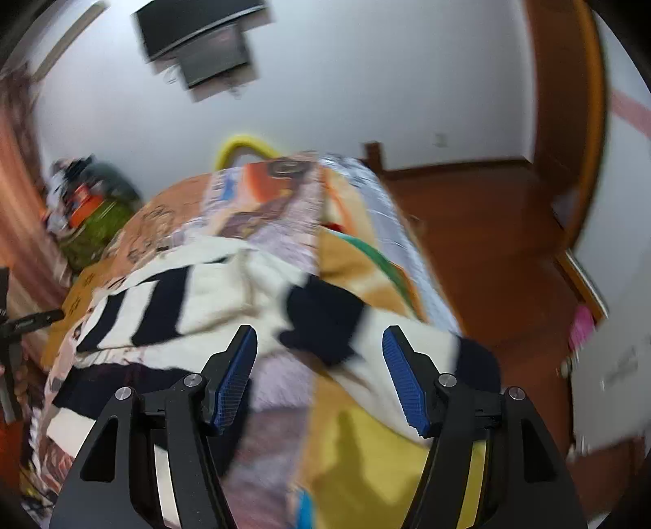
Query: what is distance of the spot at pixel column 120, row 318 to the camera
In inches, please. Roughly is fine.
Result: I'd estimate 14 in.
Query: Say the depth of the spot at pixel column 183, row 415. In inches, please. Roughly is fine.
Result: 2 in.
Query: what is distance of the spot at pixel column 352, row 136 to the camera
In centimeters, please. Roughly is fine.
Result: I'd estimate 135 cm.
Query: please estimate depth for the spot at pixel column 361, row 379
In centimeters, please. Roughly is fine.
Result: It's about 20 cm away.
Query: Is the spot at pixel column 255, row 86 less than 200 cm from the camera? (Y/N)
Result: Y
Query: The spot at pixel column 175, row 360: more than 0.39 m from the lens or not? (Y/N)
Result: N
